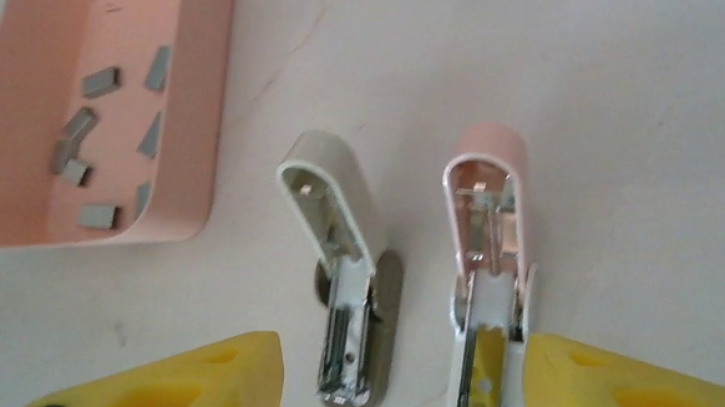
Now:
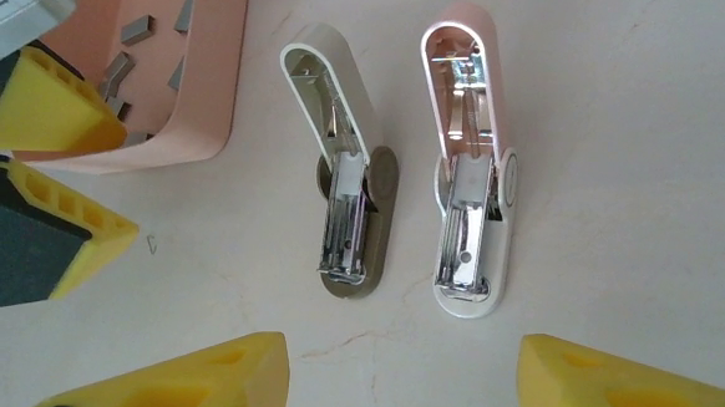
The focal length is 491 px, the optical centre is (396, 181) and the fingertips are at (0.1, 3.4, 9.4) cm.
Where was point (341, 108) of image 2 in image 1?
[344, 220]
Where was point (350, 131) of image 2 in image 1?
[352, 238]
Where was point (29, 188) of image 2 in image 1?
out of view
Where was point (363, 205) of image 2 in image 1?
[367, 317]
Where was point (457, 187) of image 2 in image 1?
[475, 307]
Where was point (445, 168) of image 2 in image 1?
[461, 286]
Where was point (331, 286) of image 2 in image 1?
[332, 405]
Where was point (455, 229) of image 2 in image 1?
[472, 352]
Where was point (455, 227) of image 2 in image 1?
[472, 350]
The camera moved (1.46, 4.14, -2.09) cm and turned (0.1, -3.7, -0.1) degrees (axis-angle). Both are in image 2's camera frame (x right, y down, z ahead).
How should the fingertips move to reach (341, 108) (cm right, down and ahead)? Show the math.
Match in image 1: (344, 220)
Lens distortion: small
With the camera's turn undone = (344, 220) rotated by (-0.1, 3.7, 0.1) degrees = (376, 221)
Shift in y = 221 - 108 = 113 px
Pixels from centre = 221 - 181 = 40 px
Depth = (focal length · move down - pixels from centre · move ahead) / shift = (491 · 4.14 - 40 · (-2.09)) / 113 = (2032.74 - (-83.6)) / 113 = 2116.34 / 113 = 18.7 cm
Right of the camera = (x - centre x) · depth / focal length = (341 - 396) · 18.7 / 491 = -2.1 cm
Down from the camera = (y - centre y) · depth / focal length = (108 - 181) · 18.7 / 491 = -2.8 cm
From the fingertips = (right, down, depth) - fingertips = (-2.1, -2.8, 18.7) - (0.1, 3.4, 9.4) = (-2.2, -6.2, 9.3) cm
Would the fingertips close on that exact spot? no
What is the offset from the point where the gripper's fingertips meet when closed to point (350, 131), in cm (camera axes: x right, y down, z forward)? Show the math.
Match in image 1: (352, 238)
Lens distortion: small
With the camera's turn undone = (352, 238) rotated by (-0.1, 3.7, 0.1) degrees = (384, 239)
Shift in y = 239 - 131 = 108 px
Pixels from centre = 239 - 181 = 58 px
Depth = (focal length · move down - pixels from centre · move ahead) / shift = (491 · 4.14 - 58 · (-2.09)) / 108 = (2032.74 - (-121.22)) / 108 = 2153.96 / 108 = 19.9 cm
Right of the camera = (x - centre x) · depth / focal length = (350 - 396) · 19.9 / 491 = -1.9 cm
Down from the camera = (y - centre y) · depth / focal length = (131 - 181) · 19.9 / 491 = -2.0 cm
From the fingertips = (right, down, depth) - fingertips = (-1.9, -2.0, 19.9) - (0.1, 3.4, 9.4) = (-2.0, -5.4, 10.5) cm
Would the fingertips close on that exact spot? no
